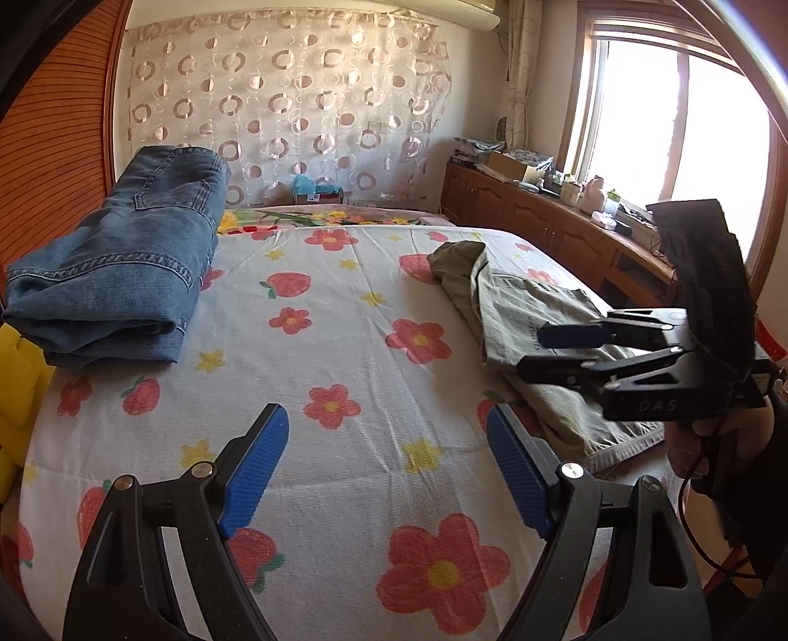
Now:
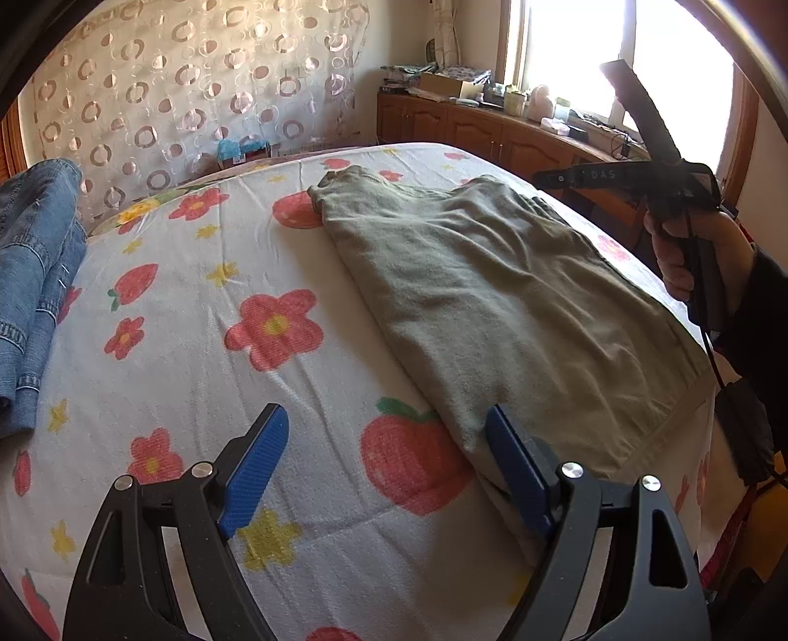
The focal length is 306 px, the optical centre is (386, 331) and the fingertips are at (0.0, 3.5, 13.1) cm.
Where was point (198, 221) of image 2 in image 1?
[337, 253]
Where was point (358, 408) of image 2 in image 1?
[474, 393]
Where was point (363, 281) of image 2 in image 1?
[474, 327]
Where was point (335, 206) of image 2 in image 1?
[452, 275]
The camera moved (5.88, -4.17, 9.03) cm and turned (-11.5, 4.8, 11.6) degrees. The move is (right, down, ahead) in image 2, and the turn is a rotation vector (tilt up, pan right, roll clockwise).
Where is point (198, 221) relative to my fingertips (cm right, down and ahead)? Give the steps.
Match in image 1: (337, 253)
Lens distortion: too large to triangulate
Depth by eye ≈ 22.1 cm
Right of the camera ≈ -16.7 cm
Down from the camera ≈ -9.8 cm
Offset = (right, down, depth) - fingertips = (-16.7, -9.8, 22.1) - (0.0, 3.5, 13.1) = (-16.7, -13.3, 9.0) cm
Between the fingers? no
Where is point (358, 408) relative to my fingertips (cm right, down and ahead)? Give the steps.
Match in image 1: (474, 393)
Lens distortion: small
With the camera's turn undone = (474, 393) rotated by (11.5, -4.8, -11.6) degrees = (450, 315)
Disparity in y = 315 - 408 = -93 px
Pixels from centre = 315 - 331 = -16 px
Depth = (focal length * move down - pixels from centre * move ahead) / disparity = (306 * (-4.17) - (-16) * 9.03) / (-93) = (-1276.02 - (-144.48)) / (-93) = -1131.54 / (-93) = 12.2 cm
Right of the camera = (x - centre x) * depth / focal length = (358 - 386) * 12.2 / 306 = -1.1 cm
Down from the camera = (y - centre y) * depth / focal length = (408 - 331) * 12.2 / 306 = 3.1 cm
Offset = (right, down, depth) - fingertips = (-1.1, 3.1, 12.2) - (0.0, 3.5, 13.1) = (-1.1, -0.4, -0.9) cm
Between the fingers? yes
